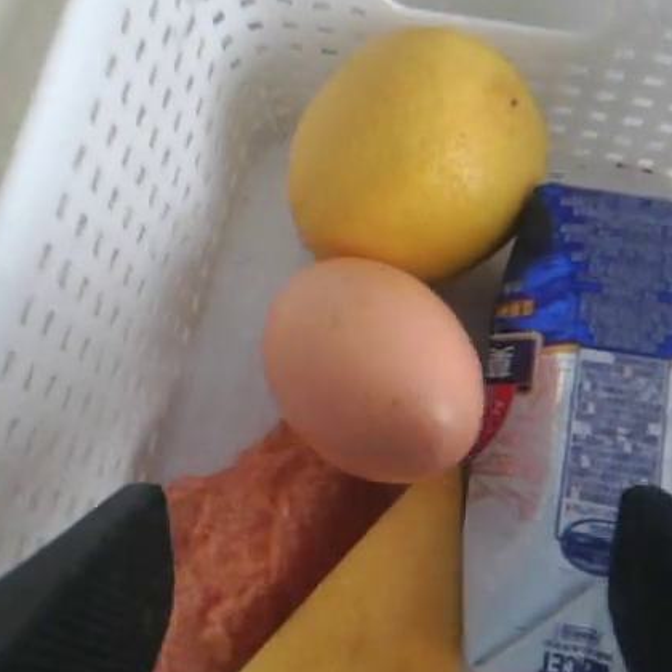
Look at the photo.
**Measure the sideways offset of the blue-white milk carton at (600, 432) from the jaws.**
right by 1.6in

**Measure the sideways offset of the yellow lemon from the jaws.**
right by 0.2in

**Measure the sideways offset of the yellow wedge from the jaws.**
left by 0.2in

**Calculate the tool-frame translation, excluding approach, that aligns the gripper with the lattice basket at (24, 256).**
left by 2.5in, up by 1.4in

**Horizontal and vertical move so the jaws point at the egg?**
left by 0.2in, up by 0.3in

